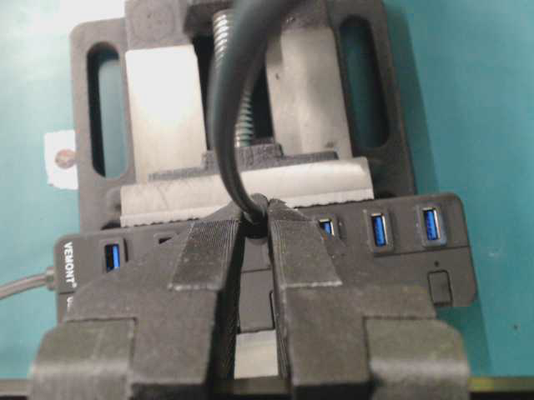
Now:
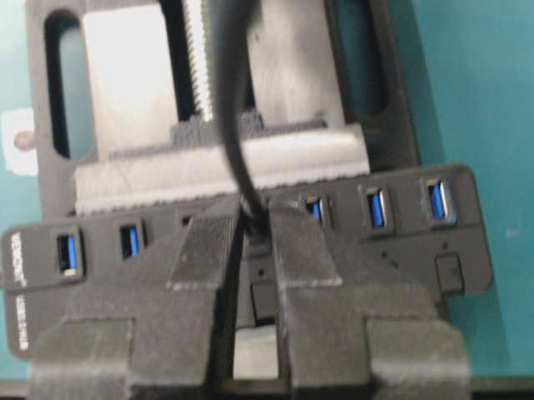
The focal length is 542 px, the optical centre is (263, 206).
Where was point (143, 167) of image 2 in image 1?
[180, 188]
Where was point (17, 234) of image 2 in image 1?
[70, 243]
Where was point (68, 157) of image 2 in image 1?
[104, 175]
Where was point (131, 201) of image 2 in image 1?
[168, 216]
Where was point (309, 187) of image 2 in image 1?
[321, 208]
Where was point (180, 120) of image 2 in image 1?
[208, 146]
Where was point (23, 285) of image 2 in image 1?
[74, 288]
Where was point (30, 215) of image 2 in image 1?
[69, 226]
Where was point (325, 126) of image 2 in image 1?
[336, 156]
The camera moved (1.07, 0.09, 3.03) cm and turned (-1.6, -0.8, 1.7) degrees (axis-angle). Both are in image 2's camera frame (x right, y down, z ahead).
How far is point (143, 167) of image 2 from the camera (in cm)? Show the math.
Match in image 1: (180, 188)
Lens distortion: small
With the camera's turn undone = (180, 188) rotated by (1.6, 0.8, -1.7) degrees = (187, 175)
Shift in x = 187 - 143 = 44 px
Pixels from centre = 187 - 263 = -76 px
Depth = (focal length * move right - pixels from centre * move ahead) / shift = (542 * 1.07 - (-76) * 3.03) / 44 = (579.94 - (-230.28)) / 44 = 810.22 / 44 = 18.4 cm
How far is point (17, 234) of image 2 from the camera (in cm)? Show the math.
Match in image 1: (70, 243)
Lens distortion: small
With the camera's turn undone = (70, 243) rotated by (1.6, 0.8, -1.7) degrees = (80, 233)
Shift in x = 80 - 17 = 63 px
Pixels from centre = 80 - 263 = -183 px
Depth = (focal length * move right - pixels from centre * move ahead) / shift = (542 * 1.07 - (-183) * 3.03) / 63 = (579.94 - (-554.49)) / 63 = 1134.43 / 63 = 18.0 cm
